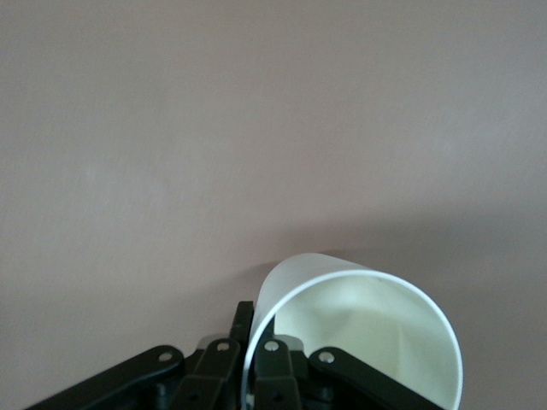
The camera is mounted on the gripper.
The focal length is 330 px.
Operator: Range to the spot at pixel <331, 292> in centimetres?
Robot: 19.4 cm
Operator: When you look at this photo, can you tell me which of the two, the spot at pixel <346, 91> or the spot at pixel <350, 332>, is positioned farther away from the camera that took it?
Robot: The spot at pixel <346, 91>
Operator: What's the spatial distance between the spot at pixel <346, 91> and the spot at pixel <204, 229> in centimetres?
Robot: 12.8 cm
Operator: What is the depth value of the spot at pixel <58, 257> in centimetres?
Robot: 21.3 cm
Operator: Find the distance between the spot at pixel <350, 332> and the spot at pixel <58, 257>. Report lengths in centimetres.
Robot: 18.9 cm
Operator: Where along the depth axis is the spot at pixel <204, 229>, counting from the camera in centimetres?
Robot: 21.3 cm
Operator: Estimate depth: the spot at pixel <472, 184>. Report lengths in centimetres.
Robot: 21.3 cm
